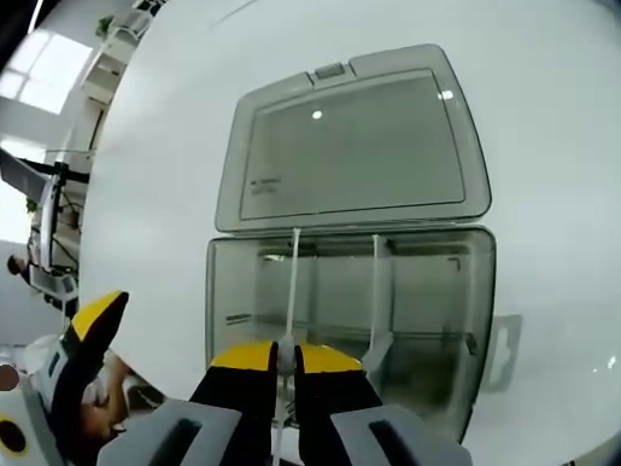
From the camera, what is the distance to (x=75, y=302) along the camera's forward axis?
1488 millimetres

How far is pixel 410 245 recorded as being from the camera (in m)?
0.144

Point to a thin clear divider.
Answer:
(293,285)

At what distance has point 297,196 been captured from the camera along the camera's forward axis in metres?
0.154

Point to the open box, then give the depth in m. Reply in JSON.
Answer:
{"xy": [431, 295], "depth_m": 0.136}

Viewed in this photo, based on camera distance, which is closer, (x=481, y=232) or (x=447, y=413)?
(x=481, y=232)

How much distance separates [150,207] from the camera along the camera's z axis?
0.289 metres

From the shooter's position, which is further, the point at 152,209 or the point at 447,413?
the point at 152,209

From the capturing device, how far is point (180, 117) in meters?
0.287

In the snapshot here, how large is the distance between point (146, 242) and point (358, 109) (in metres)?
0.293

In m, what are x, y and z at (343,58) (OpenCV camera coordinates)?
(0.032, -0.151, 0.184)

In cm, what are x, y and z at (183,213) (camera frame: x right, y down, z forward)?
(-13.5, -2.1, 24.9)

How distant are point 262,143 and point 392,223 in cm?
11.1

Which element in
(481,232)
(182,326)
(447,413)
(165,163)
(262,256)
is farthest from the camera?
(165,163)

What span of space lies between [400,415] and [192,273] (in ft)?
0.744

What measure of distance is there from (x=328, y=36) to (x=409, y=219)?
198mm

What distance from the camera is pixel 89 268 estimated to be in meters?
0.415

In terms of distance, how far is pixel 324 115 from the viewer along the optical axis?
0.512ft

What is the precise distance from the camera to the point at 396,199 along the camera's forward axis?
126 mm
